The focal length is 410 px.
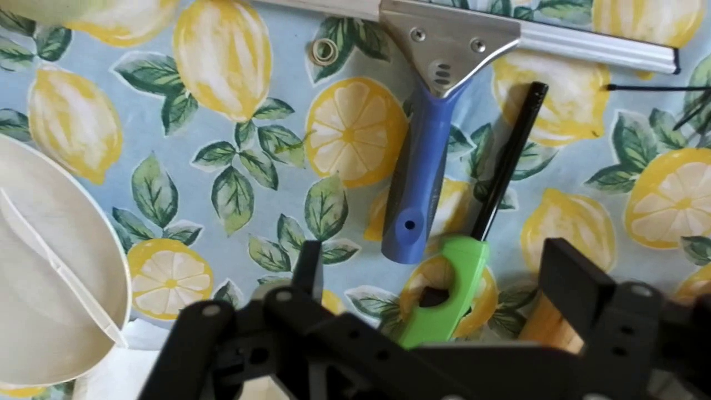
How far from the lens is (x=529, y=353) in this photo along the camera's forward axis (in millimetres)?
94

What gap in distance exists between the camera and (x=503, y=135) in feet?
0.95

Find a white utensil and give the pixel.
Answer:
(67, 277)

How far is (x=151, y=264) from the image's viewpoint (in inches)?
13.15

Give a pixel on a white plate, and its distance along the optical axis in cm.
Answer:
[34, 333], 35.0 cm

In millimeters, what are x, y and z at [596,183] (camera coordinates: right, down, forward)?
(173, -13, 296)

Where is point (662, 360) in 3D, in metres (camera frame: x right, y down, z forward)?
(0.085, 0.045, 0.115)

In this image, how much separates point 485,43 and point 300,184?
6.26 inches

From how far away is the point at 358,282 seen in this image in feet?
1.08

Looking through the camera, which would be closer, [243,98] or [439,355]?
[439,355]

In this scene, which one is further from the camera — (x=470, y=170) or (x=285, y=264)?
(x=285, y=264)

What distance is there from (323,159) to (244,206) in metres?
0.07

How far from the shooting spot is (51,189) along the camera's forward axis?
0.31 metres

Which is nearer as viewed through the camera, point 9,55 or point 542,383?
point 542,383

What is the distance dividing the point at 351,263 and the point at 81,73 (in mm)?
241

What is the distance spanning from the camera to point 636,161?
11.42 inches

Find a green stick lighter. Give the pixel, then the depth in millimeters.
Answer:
(470, 256), 300 millimeters

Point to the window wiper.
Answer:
(429, 122)

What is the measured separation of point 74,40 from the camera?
0.28 metres

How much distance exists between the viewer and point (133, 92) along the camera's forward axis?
11.56 inches

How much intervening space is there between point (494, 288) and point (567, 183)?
98mm
